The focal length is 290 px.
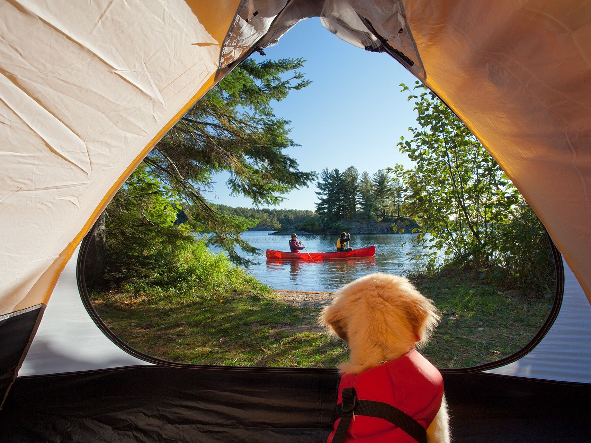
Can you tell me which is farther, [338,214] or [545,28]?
[338,214]

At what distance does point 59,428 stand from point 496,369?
112 inches

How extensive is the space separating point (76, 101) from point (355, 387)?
146 cm

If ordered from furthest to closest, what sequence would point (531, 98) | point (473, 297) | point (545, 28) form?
point (473, 297) > point (531, 98) > point (545, 28)

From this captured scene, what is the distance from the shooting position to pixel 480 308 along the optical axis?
4008 millimetres

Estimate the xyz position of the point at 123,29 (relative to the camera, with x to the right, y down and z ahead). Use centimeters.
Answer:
(-55, -61, 95)

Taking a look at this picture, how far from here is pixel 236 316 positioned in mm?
4671

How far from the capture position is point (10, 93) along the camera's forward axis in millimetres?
866

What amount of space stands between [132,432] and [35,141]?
70.0 inches

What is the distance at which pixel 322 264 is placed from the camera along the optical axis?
12.4m

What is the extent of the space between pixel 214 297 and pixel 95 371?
3692mm

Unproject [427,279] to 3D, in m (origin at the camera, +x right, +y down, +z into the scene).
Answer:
(2.60, 1.15, 5.73)

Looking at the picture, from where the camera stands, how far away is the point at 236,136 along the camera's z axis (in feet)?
17.8

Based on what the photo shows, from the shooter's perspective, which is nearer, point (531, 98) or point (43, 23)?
point (43, 23)

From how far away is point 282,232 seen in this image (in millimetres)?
36685

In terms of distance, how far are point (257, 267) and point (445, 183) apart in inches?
338

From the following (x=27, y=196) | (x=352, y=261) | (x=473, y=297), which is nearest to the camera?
(x=27, y=196)

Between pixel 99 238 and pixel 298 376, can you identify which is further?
pixel 99 238

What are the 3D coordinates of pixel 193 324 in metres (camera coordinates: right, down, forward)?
(-1.47, 1.49, 4.27)

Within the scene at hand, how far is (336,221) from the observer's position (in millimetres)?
42103

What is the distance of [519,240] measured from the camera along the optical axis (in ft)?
13.7

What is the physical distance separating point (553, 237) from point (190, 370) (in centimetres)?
255

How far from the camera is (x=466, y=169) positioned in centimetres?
461
